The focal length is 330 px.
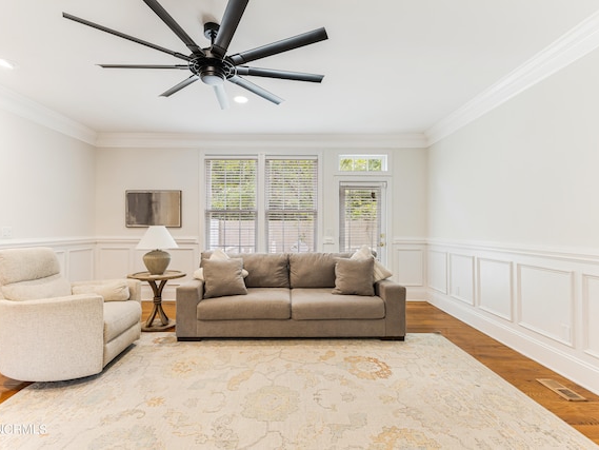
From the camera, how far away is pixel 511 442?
1839 millimetres

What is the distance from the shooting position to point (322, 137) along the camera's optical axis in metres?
5.19

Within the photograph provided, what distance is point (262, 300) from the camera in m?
3.32

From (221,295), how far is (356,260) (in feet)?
4.96

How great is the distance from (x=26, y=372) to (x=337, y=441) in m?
2.24

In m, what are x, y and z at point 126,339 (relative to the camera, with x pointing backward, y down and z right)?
(-2.90, 1.04, -1.56)

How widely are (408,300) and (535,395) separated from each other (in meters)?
2.86

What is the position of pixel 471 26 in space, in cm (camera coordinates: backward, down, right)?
(-240, -143, 124)

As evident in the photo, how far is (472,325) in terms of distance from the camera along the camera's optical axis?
3.92m

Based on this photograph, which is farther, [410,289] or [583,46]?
[410,289]

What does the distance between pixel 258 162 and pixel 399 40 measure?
9.99 feet

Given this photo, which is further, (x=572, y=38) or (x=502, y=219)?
(x=502, y=219)

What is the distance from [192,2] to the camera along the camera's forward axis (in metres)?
2.09

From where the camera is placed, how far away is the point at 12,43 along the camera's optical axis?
2531mm

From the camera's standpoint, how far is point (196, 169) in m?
5.17

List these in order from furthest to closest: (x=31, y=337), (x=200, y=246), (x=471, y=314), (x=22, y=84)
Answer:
(x=200, y=246) → (x=471, y=314) → (x=22, y=84) → (x=31, y=337)

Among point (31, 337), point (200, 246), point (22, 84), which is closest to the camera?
point (31, 337)

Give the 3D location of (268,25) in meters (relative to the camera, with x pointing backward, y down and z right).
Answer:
(-2.38, -1.45, -0.22)

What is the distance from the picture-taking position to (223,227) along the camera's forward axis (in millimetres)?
5226

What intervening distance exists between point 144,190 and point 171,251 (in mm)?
1055

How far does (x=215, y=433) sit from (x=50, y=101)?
4.05 metres

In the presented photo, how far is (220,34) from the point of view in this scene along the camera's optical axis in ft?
6.33

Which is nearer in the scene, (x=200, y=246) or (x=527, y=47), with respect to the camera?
(x=527, y=47)
